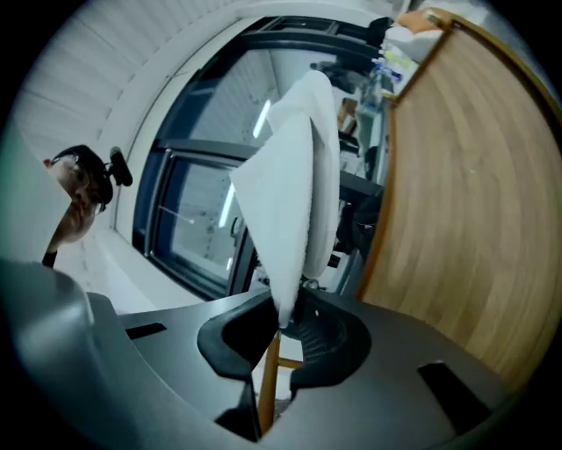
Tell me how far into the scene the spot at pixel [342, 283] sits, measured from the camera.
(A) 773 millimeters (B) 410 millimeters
A
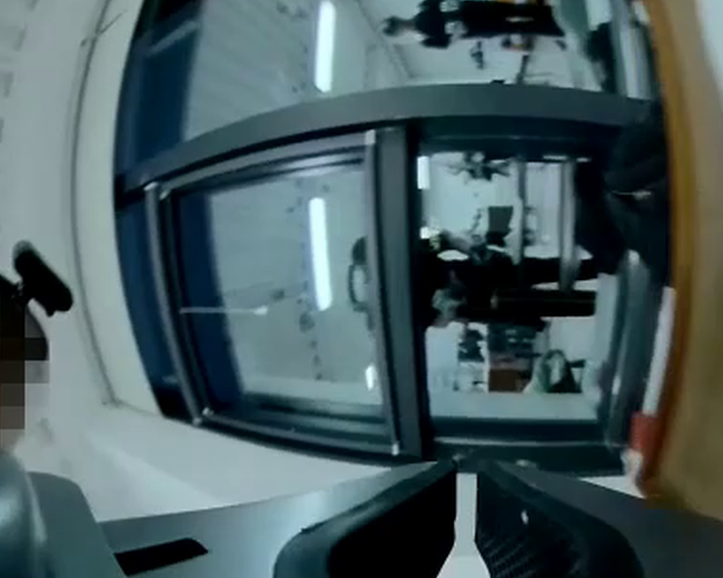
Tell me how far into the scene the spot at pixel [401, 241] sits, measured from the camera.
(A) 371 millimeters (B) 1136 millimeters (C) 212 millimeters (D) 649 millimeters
D
